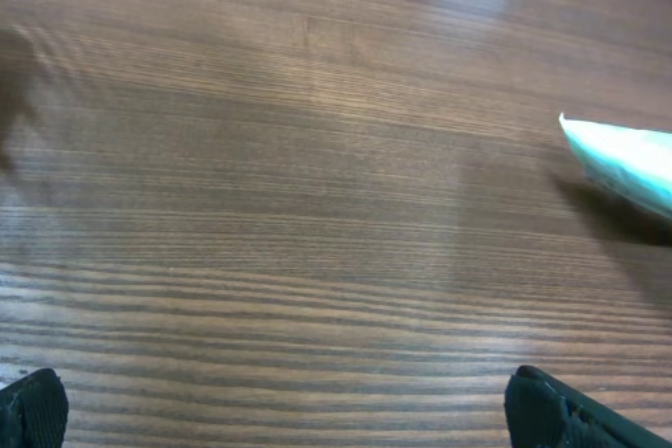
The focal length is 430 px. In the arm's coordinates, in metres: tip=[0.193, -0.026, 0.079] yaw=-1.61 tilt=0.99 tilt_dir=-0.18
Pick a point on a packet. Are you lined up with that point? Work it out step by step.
Packet: at (648, 167)
Going straight down, the gripper lands at: (236, 435)
Error right in the image ≈ 0.221 m
Error up in the image ≈ 0.140 m
Image right, in the arm's axes = (cos(yaw), sin(yaw)) = (cos(-1.61), sin(-1.61)) = (-0.039, -0.999)
Image up, in the arm's axes = (-sin(yaw), cos(yaw)) = (0.999, -0.039)
Move = error right · image right + error up · image up = 0.221 · (-0.039, -0.999) + 0.140 · (0.999, -0.039) = (0.131, -0.226) m
New position = tip + move = (0.193, -0.026) + (0.131, -0.226) = (0.324, -0.252) m
Length of the move = √(0.131² + (-0.226)²) = 0.261 m
Lined up (within 0.02 m)? 0.261 ≥ 0.02, so no
